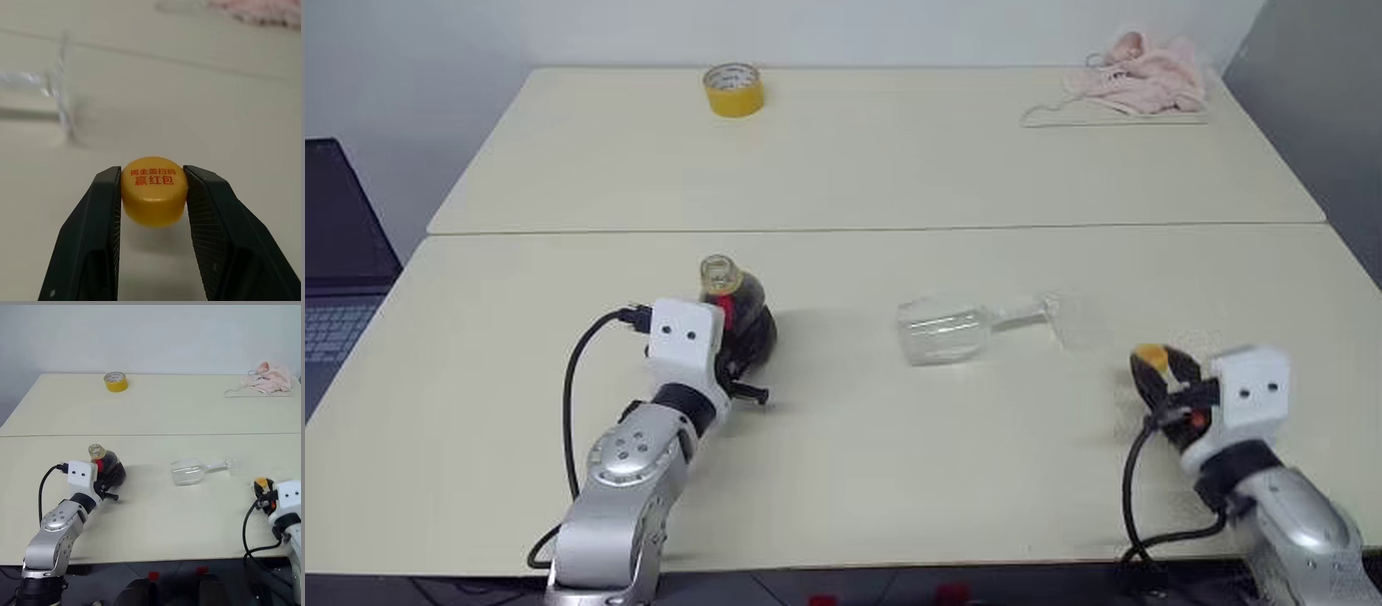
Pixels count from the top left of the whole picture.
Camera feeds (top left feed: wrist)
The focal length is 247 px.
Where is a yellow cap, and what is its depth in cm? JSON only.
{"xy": [155, 199], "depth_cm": 8.2}
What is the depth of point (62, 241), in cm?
6.3
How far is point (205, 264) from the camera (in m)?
0.074
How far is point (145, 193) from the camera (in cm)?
8.5
